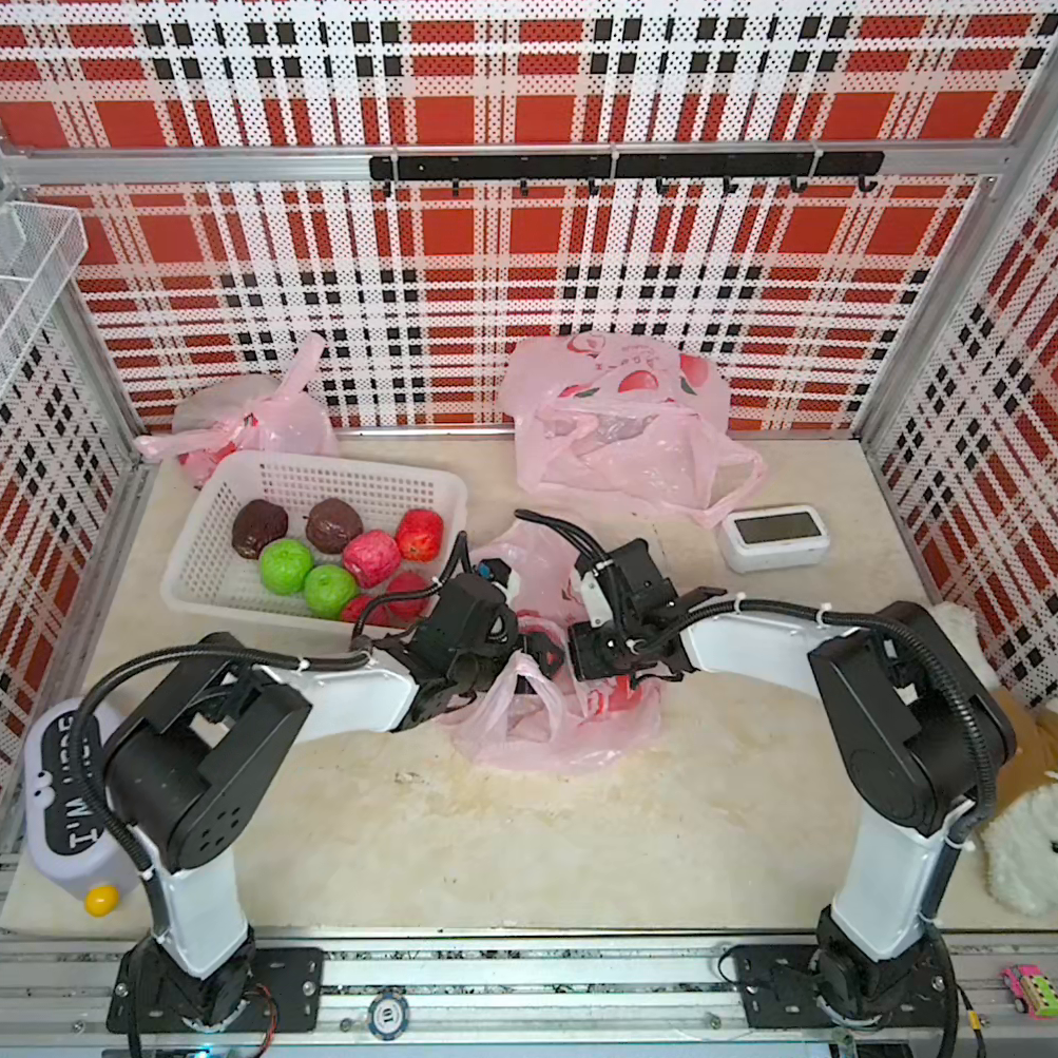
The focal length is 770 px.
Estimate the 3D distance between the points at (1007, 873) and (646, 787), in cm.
36.3
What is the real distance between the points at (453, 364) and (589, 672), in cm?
54.9
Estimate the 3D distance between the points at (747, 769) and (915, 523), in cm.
51.2
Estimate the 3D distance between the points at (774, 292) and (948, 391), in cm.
27.7
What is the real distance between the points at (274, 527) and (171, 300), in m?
0.35
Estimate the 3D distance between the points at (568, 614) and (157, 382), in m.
0.72
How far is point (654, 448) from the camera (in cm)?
116.0
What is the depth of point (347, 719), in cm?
60.8
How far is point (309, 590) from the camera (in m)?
0.99
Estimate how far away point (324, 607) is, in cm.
98.3
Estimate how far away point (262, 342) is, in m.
1.15
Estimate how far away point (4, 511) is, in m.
0.95
